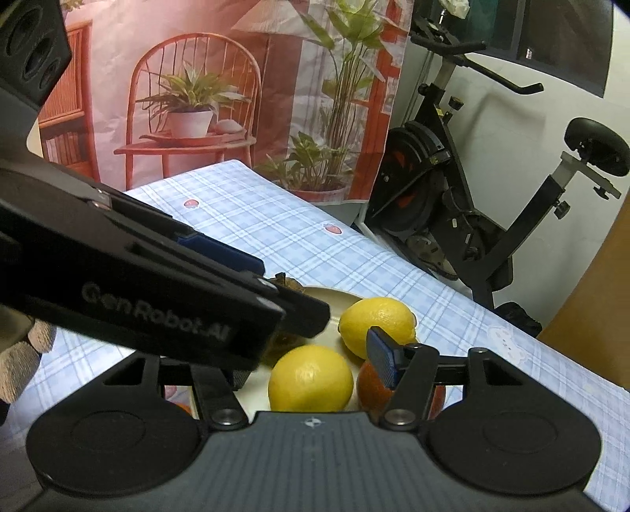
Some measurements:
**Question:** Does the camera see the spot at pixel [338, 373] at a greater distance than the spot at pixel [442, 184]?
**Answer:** no

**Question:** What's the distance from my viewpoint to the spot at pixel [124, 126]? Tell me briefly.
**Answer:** The camera is 68 cm from the spot at pixel [124, 126].

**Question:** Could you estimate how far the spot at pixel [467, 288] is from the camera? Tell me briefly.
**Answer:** 104 cm from the camera.

